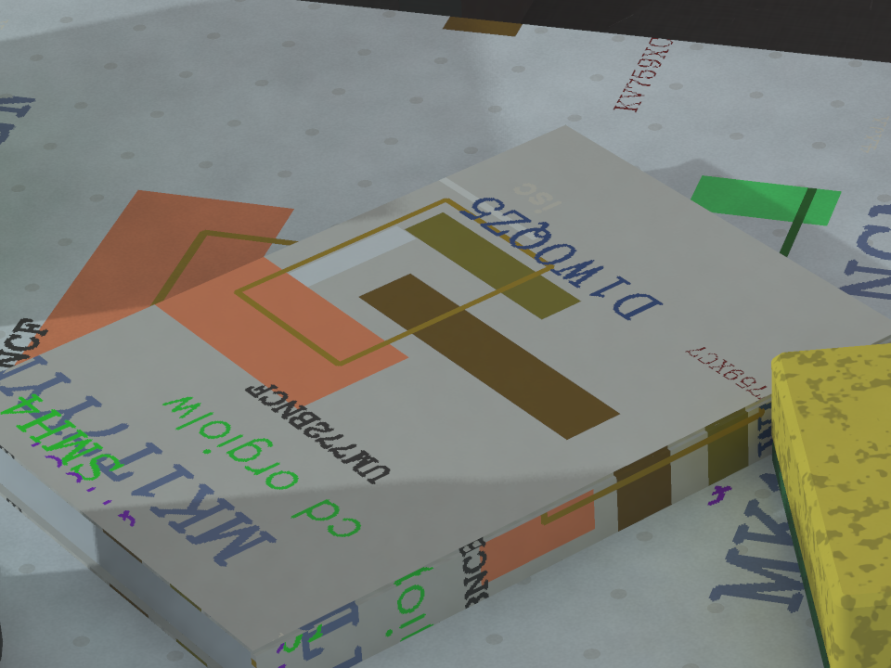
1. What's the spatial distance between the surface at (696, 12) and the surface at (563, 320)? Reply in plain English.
My estimate is 1471 millimetres.
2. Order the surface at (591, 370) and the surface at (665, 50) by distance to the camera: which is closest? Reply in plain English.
The surface at (591, 370) is the nearer one.
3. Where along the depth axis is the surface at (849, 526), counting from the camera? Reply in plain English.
Close to 854 millimetres.
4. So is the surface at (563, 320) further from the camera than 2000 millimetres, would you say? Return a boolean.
False
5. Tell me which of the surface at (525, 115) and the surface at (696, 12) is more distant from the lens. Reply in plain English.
That would be the surface at (696, 12).
